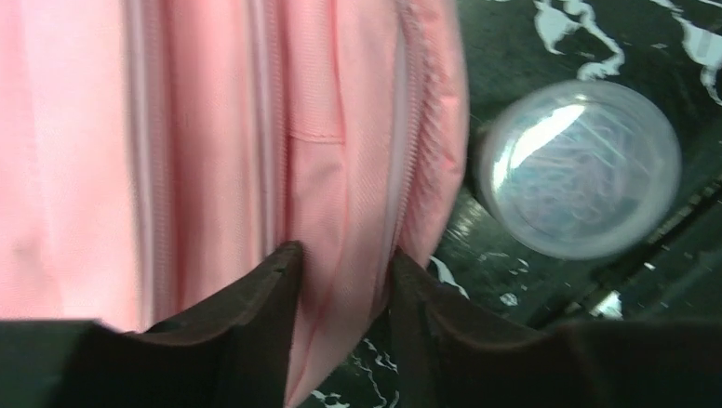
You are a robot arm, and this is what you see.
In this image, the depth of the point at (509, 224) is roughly 5.5 inches.
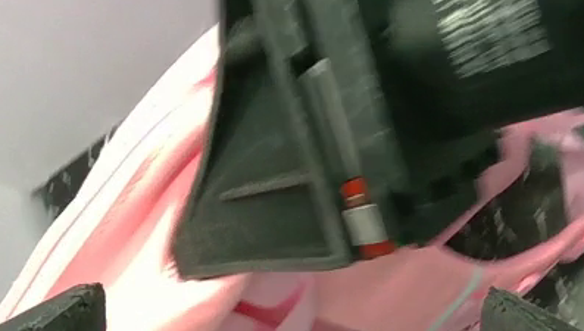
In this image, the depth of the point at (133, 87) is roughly 30.9 inches.
